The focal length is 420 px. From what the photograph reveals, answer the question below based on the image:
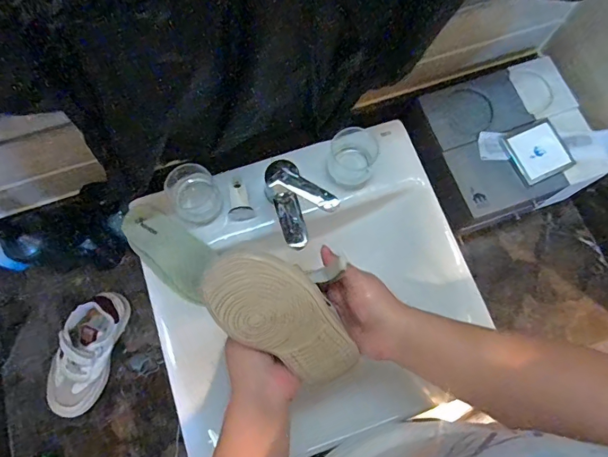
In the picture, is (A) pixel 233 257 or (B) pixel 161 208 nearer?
(A) pixel 233 257

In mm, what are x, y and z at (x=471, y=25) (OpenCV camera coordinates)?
(256, -309, 643)

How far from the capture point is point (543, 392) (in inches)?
14.14

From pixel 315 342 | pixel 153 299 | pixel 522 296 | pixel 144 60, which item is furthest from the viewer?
pixel 522 296

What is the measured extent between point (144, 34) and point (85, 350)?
48.0cm

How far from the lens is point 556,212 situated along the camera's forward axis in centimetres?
82.7

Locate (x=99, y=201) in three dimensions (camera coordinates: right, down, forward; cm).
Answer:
(-33.4, -4.5, 68.8)

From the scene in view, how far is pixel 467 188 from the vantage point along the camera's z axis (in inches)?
27.08

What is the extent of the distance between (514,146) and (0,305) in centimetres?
92.4

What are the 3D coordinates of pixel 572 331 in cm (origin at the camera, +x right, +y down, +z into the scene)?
(48.3, 18.5, 75.8)

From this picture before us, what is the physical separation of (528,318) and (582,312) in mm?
107

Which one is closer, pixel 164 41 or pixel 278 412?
pixel 278 412

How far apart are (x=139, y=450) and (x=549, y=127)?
858 millimetres

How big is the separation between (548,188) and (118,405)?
31.55 inches

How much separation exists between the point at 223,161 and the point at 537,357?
481 millimetres

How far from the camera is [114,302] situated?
0.715 m

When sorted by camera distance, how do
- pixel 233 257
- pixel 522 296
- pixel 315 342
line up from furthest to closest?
pixel 522 296 > pixel 315 342 > pixel 233 257

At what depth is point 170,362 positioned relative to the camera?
607 mm

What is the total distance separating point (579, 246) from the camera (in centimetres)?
81.7

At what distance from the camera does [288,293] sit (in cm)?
39.1

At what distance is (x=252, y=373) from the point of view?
0.405 metres

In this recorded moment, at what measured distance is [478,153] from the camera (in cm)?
69.6

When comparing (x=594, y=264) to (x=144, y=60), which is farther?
(x=594, y=264)
